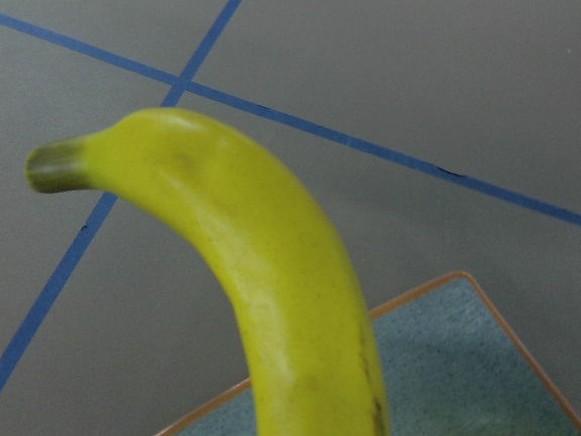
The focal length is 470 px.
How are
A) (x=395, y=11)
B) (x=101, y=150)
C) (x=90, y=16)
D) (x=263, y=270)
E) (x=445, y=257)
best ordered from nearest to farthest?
(x=263, y=270) → (x=101, y=150) → (x=445, y=257) → (x=90, y=16) → (x=395, y=11)

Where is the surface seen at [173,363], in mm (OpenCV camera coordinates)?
(-66, 83, 268)

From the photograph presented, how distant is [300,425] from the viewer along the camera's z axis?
0.117 m

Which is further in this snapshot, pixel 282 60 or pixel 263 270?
pixel 282 60

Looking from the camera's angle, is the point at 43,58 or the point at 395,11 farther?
the point at 395,11

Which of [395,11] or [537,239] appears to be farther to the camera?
[395,11]

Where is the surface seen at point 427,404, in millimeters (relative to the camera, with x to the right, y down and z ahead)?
(64, 87, 218)

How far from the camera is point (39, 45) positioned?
0.361 metres

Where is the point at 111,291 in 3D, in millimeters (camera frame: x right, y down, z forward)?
(-108, 44, 283)

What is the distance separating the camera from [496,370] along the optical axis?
22.6 cm

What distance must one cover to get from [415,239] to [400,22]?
0.214 meters

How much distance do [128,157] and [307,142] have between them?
21.8 centimetres

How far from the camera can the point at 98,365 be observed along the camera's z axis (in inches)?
10.37

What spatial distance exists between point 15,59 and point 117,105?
0.090 metres

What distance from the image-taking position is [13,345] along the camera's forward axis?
10.35 inches

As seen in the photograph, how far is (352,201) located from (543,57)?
0.243 metres

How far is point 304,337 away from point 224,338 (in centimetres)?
16.8

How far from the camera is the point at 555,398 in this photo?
0.730 ft

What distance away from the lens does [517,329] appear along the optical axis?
301 mm

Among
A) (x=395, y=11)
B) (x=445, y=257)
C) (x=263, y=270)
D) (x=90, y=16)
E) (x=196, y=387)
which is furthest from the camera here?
(x=395, y=11)

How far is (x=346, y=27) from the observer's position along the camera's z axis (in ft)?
1.336

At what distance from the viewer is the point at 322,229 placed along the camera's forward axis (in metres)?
0.134

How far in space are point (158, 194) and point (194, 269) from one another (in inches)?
6.45
